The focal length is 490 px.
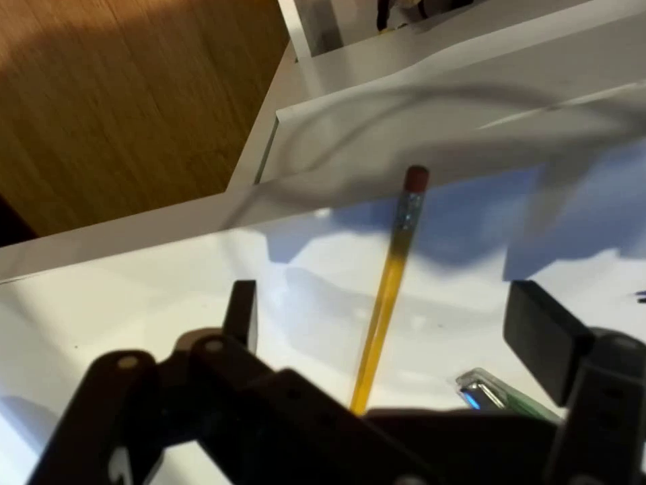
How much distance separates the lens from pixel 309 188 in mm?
190

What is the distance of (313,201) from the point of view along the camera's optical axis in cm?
18.1

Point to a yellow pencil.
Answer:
(384,304)

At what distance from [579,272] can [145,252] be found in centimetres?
16.2

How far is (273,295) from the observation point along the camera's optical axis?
20.0 cm

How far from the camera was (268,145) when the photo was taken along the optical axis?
0.289m

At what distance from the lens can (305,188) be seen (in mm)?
191

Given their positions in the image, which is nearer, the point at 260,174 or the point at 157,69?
the point at 260,174

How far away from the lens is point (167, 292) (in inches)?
7.99

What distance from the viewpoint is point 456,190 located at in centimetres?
16.7

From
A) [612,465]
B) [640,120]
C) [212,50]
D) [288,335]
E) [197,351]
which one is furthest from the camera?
[212,50]

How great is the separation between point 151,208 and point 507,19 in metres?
0.902

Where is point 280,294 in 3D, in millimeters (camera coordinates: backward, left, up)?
(-199, 18, -21)

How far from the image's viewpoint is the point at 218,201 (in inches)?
8.11

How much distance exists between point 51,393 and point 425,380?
0.191 m

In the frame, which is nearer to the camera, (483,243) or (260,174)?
(483,243)

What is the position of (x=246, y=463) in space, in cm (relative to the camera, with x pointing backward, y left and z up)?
(-9.9, 1.6, -4.5)

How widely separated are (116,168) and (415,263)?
3.177 feet
